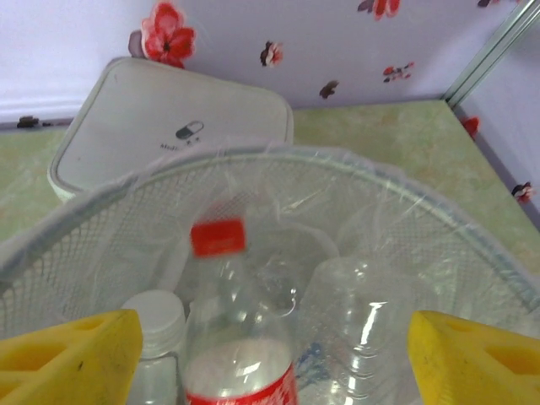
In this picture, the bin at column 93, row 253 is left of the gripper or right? left
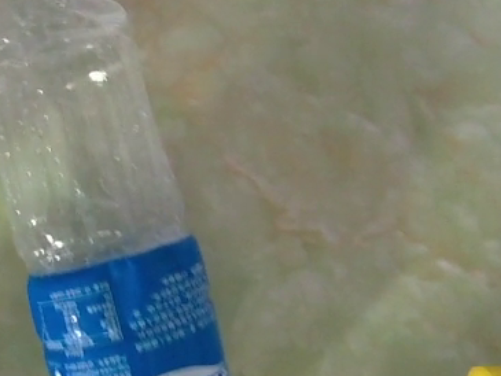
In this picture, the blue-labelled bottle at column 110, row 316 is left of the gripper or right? left
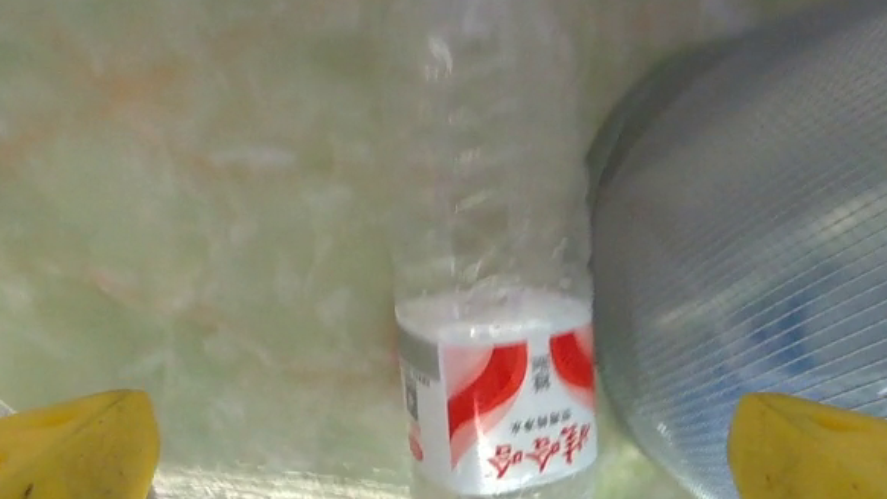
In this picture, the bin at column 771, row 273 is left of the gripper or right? right
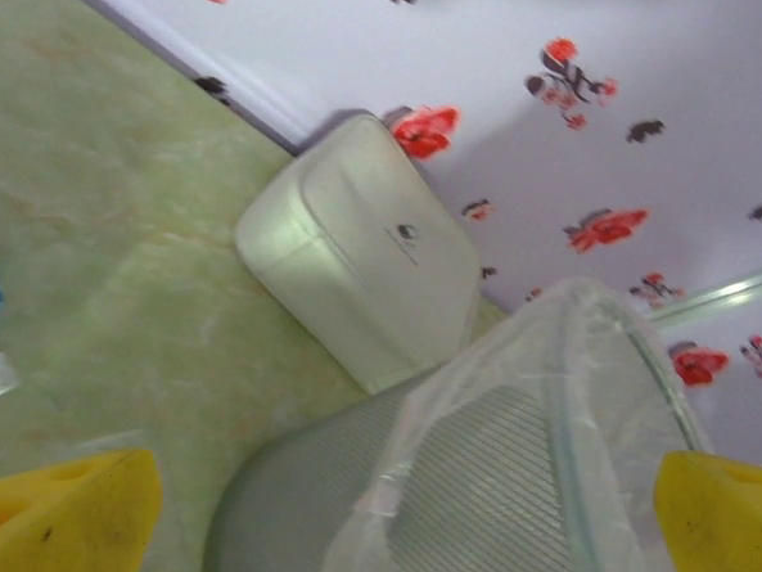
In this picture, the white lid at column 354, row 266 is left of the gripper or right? left
